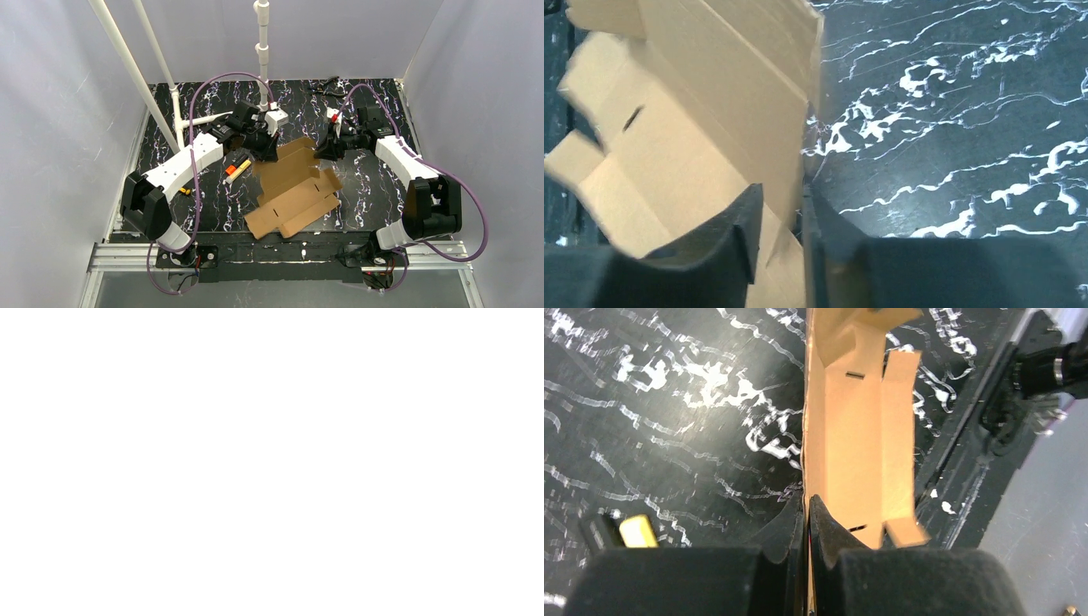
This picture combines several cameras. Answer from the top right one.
Estimate the camera's range to the point at (x=860, y=93). Reply in plain English.
It's about 31.2 centimetres away.
The point at (x=952, y=111) is how far from the camera? Reply in plain English.
It's about 29.7 centimetres away.
Say the depth of the point at (x=750, y=76). Reply in plain English.
It's roughly 17.8 centimetres from the lens.
What is the distance between the camera and the point at (x=1066, y=118)? Reply in plain English.
Close to 28.3 centimetres.
From the camera's point of view, is the point at (x=1047, y=109) more than 40 centimetres away? Answer yes or no.
no
